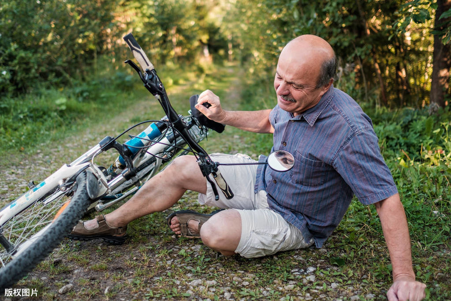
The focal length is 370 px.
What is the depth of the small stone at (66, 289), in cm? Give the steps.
Edges: (58, 292), (73, 285)
Actual size ≈ 9.7 cm
Size in the image = √((73 − 58)² + (292 − 285)²) = 17 px
Distance = focal length × actual size ÷ size in the image = 370 × 9.7 ÷ 17 = 211.1 cm
